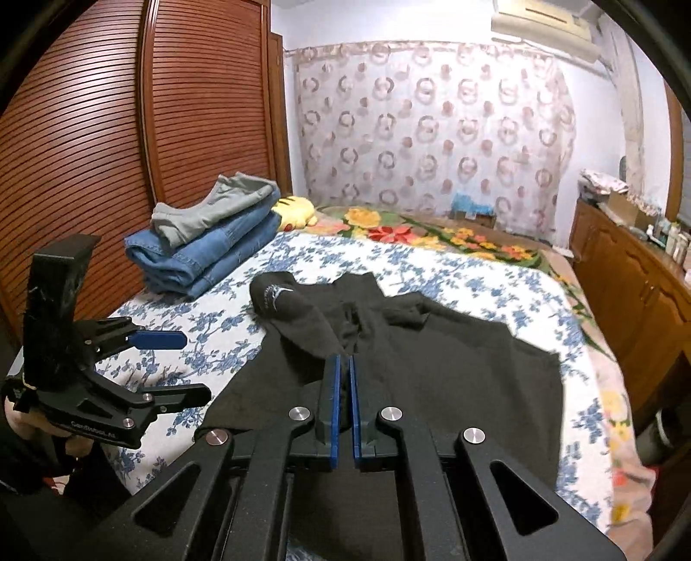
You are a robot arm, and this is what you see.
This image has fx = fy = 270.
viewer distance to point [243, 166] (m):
1.077
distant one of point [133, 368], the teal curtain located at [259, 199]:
not in this picture
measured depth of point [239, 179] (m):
0.451
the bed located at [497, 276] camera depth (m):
0.351
